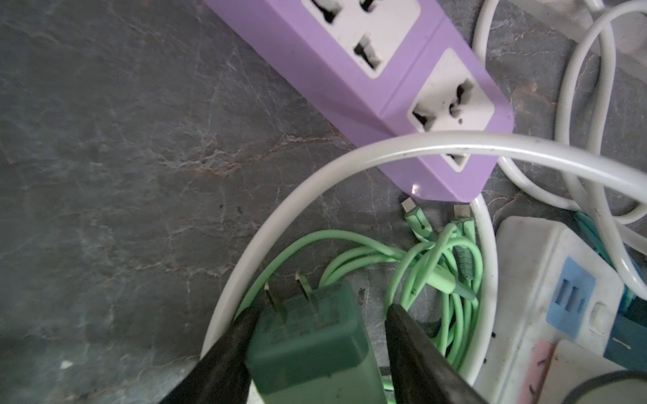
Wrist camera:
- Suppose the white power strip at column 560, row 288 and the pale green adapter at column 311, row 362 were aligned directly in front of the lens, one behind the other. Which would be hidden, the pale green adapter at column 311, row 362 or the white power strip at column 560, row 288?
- the white power strip
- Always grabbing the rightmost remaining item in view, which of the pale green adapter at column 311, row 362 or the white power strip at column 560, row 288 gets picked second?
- the pale green adapter
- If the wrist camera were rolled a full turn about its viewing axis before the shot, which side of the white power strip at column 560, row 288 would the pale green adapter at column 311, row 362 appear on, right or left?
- left
